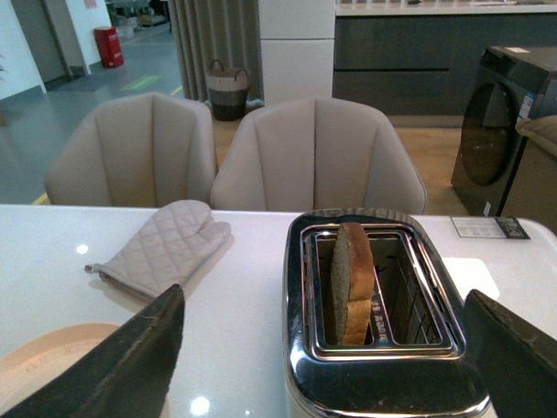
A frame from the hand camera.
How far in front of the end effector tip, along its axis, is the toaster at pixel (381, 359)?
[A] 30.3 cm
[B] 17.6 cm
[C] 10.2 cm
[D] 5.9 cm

C

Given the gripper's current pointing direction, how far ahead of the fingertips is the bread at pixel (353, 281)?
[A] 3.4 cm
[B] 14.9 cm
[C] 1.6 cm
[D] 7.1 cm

B

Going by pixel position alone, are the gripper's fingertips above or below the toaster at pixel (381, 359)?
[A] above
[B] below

A

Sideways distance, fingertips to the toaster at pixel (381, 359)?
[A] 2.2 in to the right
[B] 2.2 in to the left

A

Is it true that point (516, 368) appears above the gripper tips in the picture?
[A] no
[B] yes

A

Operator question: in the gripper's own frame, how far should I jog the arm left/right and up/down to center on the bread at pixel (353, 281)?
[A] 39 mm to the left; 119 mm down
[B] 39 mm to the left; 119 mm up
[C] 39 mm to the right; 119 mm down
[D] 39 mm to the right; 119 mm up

C

